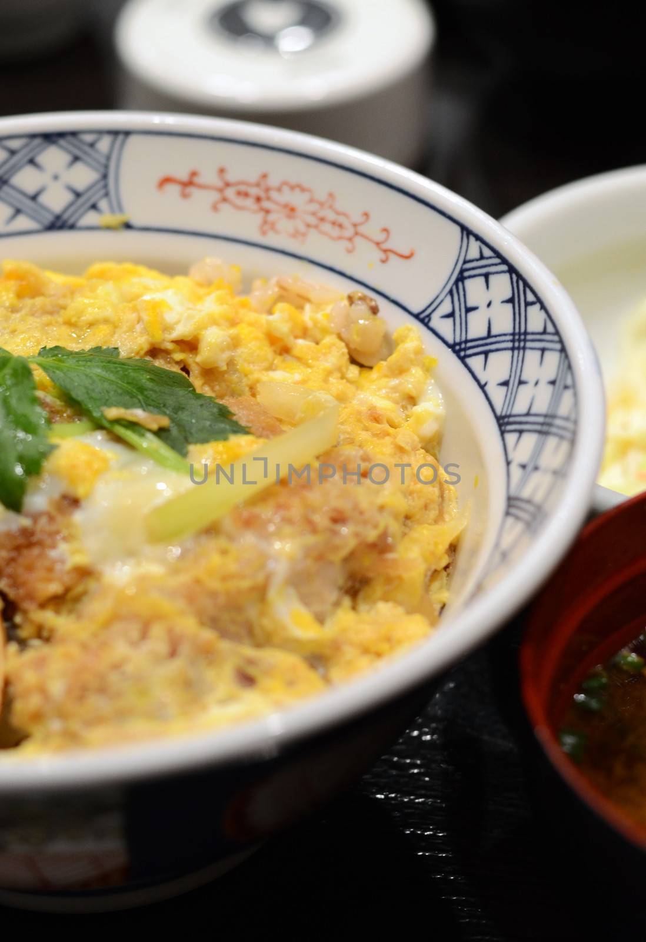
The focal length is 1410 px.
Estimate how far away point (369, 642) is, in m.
0.261
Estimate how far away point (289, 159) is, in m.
0.330
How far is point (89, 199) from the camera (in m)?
0.341
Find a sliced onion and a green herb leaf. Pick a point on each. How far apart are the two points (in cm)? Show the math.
Sliced onion: at (244, 480), depth ≈ 27.0 cm
Green herb leaf: at (137, 392), depth ≈ 28.6 cm
Difference in the image plane ≈ 2.9 cm
Depth difference = 28.6 - 27.0 = 1.6 cm
Straight-line distance = √(difference in the image plane² + depth difference²) = √(2.9² + 1.6²) = 3.3 cm
